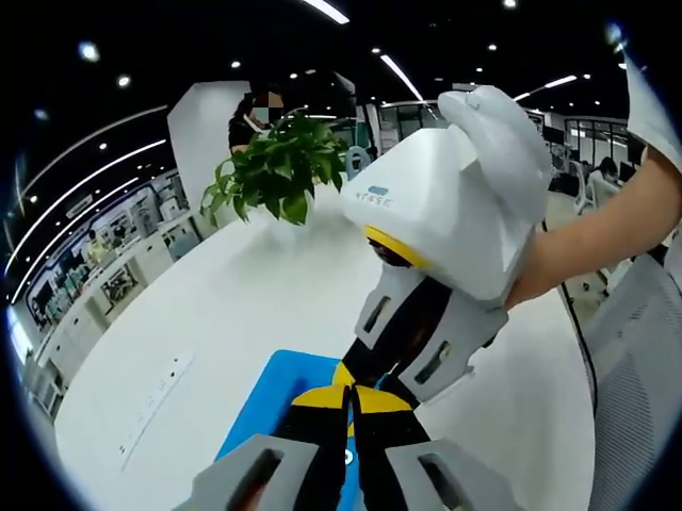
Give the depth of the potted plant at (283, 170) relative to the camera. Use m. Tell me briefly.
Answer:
The range from the camera to the potted plant at (283, 170) is 0.388 metres.
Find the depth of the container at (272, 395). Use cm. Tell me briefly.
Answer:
The camera is separated from the container at (272, 395) by 20.1 centimetres.
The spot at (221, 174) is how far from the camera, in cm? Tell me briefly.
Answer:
From where the picture was taken, the spot at (221, 174) is about 49.0 centimetres away.
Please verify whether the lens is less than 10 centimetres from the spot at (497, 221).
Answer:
yes
